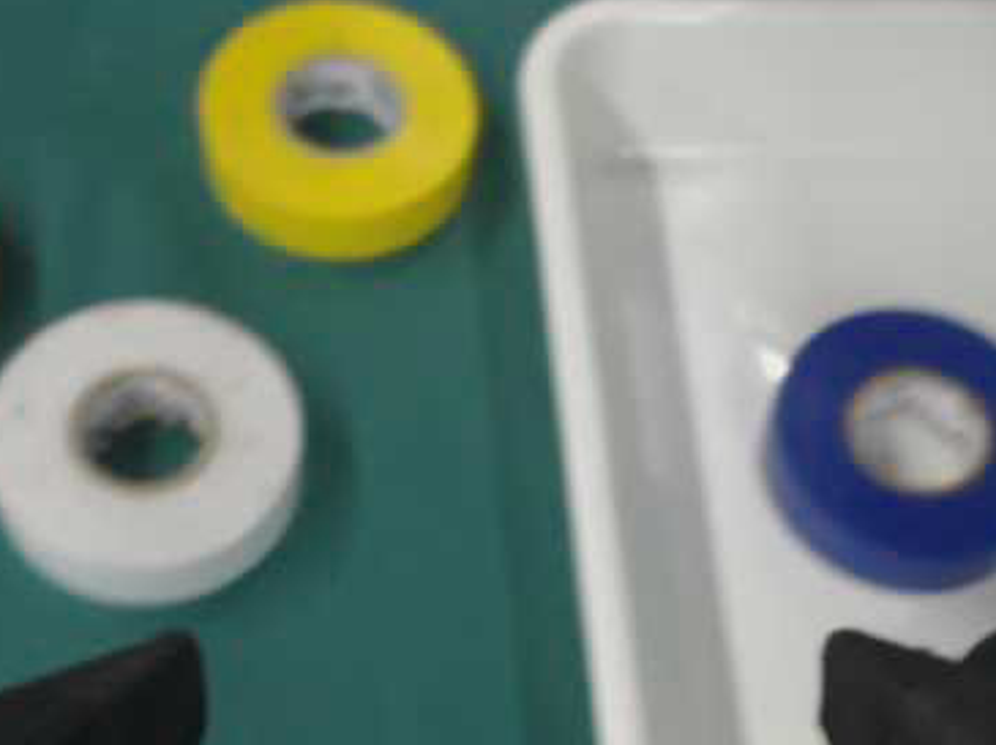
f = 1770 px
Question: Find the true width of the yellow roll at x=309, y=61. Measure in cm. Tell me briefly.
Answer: The span of the yellow roll at x=309, y=61 from edge to edge is 7.2 cm.

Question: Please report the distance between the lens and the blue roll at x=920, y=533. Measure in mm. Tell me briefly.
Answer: The estimated depth of the blue roll at x=920, y=533 from the camera is 430 mm.

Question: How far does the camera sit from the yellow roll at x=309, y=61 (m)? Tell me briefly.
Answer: The camera sees the yellow roll at x=309, y=61 at a depth of 0.477 m.

